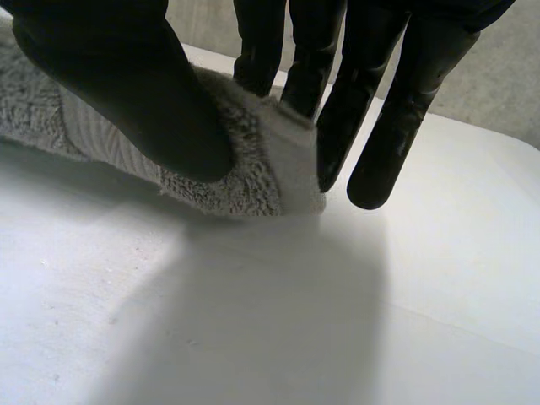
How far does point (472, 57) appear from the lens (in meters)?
0.556

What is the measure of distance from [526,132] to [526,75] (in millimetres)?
99

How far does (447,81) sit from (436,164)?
0.264 metres

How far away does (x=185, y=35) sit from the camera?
0.660 metres

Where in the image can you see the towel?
(245,169)

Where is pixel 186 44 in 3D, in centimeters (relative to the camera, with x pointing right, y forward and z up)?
(-16.2, 66.7, 31.4)

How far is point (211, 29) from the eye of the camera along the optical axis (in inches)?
25.32

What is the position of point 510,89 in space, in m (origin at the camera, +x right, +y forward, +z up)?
(0.417, 0.562, 0.189)

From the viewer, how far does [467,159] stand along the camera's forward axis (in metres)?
0.436

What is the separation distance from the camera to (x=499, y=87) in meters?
0.565

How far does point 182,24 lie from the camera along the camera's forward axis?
0.652 m

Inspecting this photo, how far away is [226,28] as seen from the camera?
0.635 m

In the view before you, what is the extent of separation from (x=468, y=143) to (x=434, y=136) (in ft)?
0.191

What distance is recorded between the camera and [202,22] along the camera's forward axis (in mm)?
641
